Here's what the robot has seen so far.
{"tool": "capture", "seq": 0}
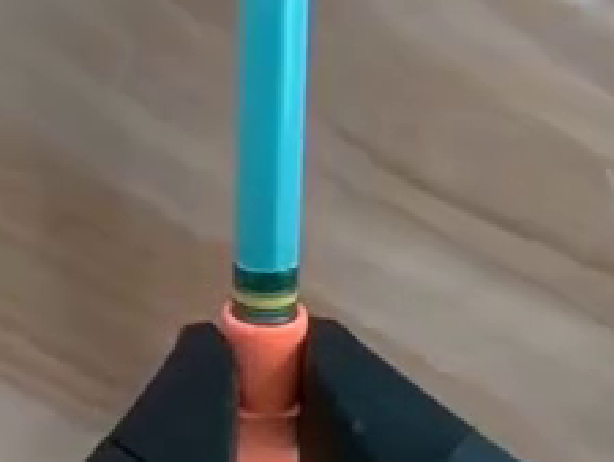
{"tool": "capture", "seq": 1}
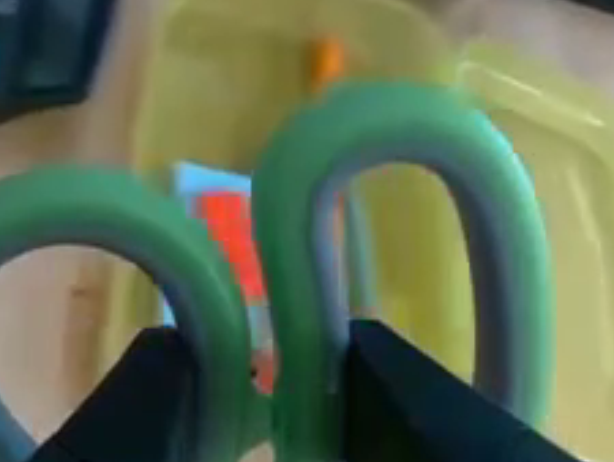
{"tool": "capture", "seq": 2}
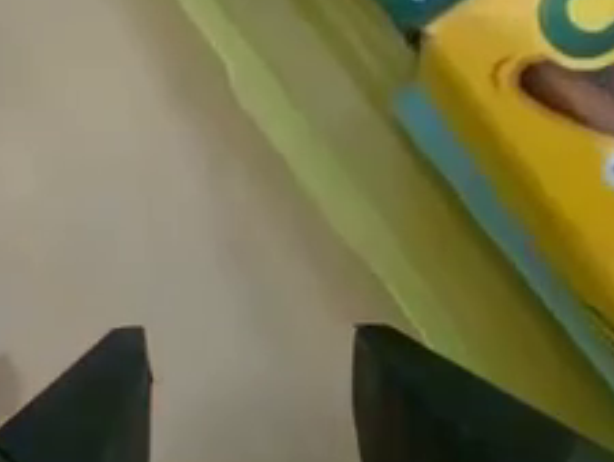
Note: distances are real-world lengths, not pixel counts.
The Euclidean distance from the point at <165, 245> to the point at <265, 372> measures one inch.
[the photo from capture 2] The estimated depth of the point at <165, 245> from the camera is six inches.
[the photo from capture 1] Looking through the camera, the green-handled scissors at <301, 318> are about four inches away.
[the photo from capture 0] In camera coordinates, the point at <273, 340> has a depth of four inches.
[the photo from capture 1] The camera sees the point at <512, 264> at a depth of four inches.
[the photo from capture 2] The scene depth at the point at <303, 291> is six inches.
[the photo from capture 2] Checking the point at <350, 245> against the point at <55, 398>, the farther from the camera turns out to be the point at <350, 245>.
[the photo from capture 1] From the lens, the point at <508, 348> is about five inches away.
